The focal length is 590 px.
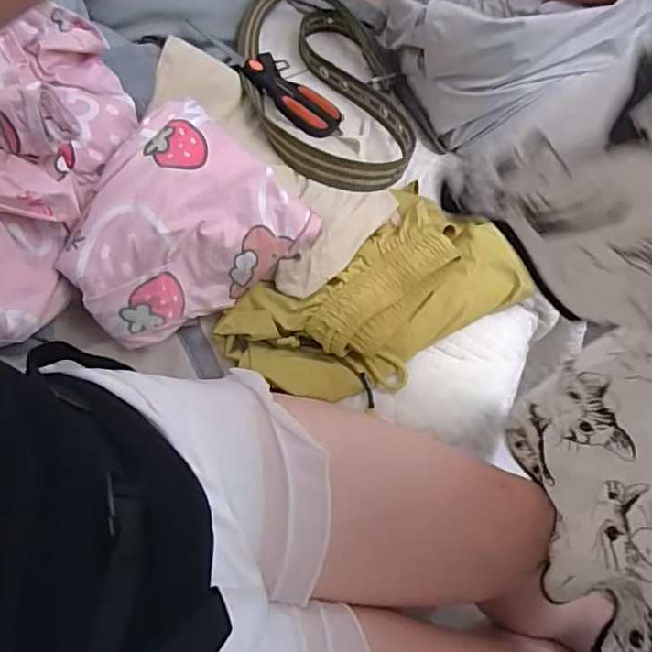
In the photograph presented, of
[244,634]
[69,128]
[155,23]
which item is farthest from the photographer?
[155,23]

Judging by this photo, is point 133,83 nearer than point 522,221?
No

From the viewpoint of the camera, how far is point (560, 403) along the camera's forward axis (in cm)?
45.3

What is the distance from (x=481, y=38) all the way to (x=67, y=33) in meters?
0.430

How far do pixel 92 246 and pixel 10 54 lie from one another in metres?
0.190

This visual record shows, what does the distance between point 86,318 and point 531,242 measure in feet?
1.459

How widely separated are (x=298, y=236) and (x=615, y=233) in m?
0.313

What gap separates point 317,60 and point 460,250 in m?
0.334

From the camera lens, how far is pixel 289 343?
1.937 feet

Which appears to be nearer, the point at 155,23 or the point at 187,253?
the point at 187,253

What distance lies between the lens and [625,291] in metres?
0.340

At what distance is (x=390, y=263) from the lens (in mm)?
601

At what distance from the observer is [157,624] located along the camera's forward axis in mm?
359

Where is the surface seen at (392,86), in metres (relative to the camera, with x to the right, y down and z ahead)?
(0.084, -0.306, 0.753)

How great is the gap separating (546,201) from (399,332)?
0.286 meters

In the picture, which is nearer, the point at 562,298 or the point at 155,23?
the point at 562,298

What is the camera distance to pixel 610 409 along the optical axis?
421mm

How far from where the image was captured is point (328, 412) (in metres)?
0.538

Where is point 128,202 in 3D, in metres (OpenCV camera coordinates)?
(-0.186, -0.116, 0.551)

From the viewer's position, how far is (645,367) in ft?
1.200

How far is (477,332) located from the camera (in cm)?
62.7

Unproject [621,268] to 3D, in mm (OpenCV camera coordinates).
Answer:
(164, -32, 332)

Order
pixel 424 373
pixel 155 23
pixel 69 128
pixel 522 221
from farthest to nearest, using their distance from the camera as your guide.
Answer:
pixel 155 23 → pixel 424 373 → pixel 69 128 → pixel 522 221
